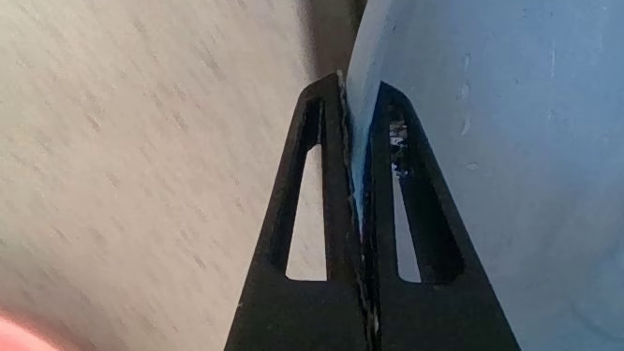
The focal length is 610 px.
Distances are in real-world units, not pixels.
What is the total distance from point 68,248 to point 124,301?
0.034 meters

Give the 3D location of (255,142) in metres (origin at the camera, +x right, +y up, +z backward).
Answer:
(-0.023, 0.014, -0.249)

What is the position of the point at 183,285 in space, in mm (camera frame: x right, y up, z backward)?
(-56, -47, -265)

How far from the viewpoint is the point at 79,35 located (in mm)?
249

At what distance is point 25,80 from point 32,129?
0.022 meters

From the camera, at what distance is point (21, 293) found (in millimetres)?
273

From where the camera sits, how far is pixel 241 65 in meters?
0.244

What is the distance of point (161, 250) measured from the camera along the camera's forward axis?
10.33 inches

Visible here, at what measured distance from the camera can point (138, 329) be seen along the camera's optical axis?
27.0cm

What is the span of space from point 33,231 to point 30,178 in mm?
24

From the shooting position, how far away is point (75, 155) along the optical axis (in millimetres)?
260

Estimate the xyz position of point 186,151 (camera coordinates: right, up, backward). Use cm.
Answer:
(-5.2, 1.0, -25.3)

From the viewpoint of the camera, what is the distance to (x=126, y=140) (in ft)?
0.839

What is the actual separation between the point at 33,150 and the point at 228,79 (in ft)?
0.306

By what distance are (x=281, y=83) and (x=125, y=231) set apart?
9.4cm

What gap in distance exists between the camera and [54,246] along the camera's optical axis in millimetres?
267

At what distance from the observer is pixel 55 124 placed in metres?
0.258
